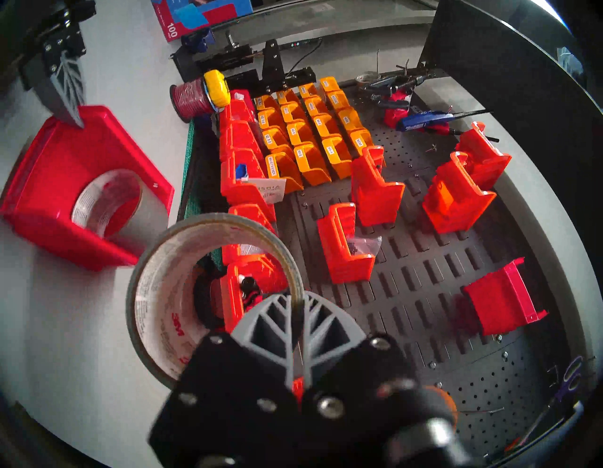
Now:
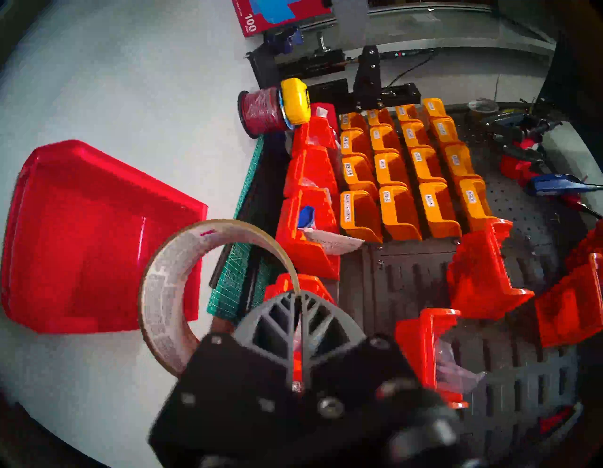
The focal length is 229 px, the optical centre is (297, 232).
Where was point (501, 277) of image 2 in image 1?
[377, 178]
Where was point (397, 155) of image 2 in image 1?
[303, 123]
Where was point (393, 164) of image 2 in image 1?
[302, 130]
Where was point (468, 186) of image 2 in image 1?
[356, 136]
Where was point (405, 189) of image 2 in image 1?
[313, 146]
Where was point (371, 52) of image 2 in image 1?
[272, 45]
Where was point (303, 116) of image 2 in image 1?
[225, 99]
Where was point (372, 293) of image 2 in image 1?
[303, 226]
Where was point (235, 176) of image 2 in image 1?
[177, 151]
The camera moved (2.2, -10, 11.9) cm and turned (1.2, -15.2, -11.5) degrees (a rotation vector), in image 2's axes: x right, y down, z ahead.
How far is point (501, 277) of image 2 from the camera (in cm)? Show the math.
Match in image 1: (377, 178)
Lens distortion: too large to triangulate
Estimated depth ≈ 23.0 cm
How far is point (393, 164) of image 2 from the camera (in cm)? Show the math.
Match in image 1: (302, 130)
Lens distortion: small
With the camera's turn undone = (302, 130) rotated by (-1.2, 15.2, 11.5) degrees = (385, 140)
Disparity in y = 140 - 164 = -24 px
Pixels from centre = 140 - 232 = -92 px
Depth = (focal length × move down - pixels from centre × move ahead) / disparity = (229 × (-10) - (-92) × 11.9) / (-24) = (-2290 - (-1094.8)) / (-24) = -1195.2 / (-24) = 49.8 cm
